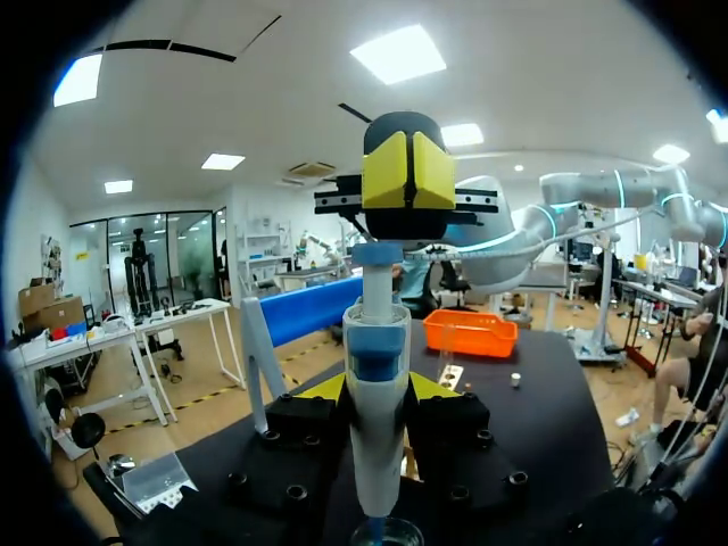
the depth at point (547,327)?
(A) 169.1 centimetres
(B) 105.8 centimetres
(A) 169.1 centimetres
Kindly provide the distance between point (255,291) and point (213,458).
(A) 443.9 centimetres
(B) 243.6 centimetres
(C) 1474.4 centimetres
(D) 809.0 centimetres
(A) 443.9 centimetres
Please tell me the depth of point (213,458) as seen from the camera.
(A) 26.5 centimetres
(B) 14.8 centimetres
(A) 26.5 centimetres
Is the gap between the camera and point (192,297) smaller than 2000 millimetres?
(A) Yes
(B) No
(B) No
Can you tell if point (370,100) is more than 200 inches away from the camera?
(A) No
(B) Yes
(A) No
